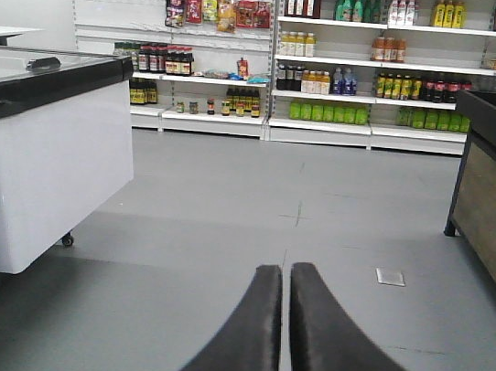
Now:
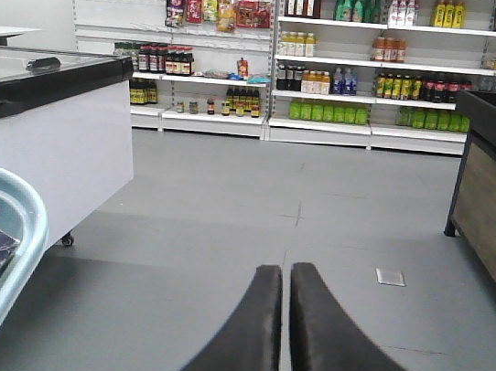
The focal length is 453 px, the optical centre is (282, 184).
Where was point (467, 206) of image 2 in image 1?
[467, 206]
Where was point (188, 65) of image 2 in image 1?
[188, 65]
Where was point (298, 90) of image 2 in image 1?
[298, 90]
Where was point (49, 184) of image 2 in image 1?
[49, 184]
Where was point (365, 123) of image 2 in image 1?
[365, 123]
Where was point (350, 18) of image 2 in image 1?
[350, 18]
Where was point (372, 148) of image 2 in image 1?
[372, 148]
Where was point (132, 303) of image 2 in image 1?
[132, 303]
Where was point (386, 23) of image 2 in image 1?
[386, 23]
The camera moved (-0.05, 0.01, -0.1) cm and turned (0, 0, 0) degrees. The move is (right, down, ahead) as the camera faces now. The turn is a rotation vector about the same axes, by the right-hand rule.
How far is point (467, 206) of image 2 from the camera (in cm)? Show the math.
In image 1: (467, 206)
Lens distortion: small
Without the rotation = (467, 206) rotated by (0, 0, 0) degrees = (467, 206)
Disparity in x = 467 - 467 = 0 px, too small to triangulate
Depth ≈ 213.7 cm
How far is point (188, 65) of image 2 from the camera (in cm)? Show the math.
In image 1: (188, 65)
Lens distortion: small
Without the rotation = (188, 65) rotated by (0, 0, 0) degrees = (188, 65)
Disparity in x = 188 - 188 = 0 px, too small to triangulate
Depth ≈ 390.9 cm
